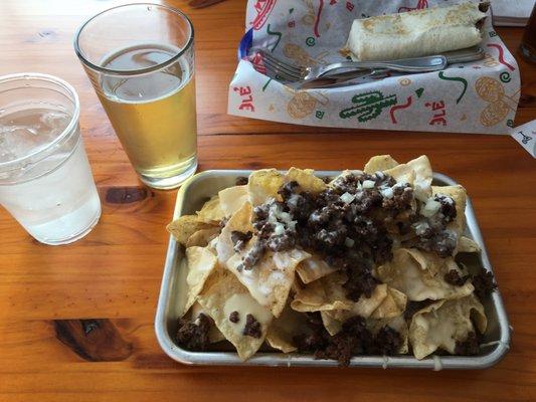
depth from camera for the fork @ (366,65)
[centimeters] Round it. 68 cm.
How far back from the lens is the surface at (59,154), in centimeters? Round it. 53 cm.
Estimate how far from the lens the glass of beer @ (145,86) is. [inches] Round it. 21 in.
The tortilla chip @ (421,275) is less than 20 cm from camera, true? No.
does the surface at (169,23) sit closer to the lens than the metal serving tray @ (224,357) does No.
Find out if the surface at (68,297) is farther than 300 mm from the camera Yes.
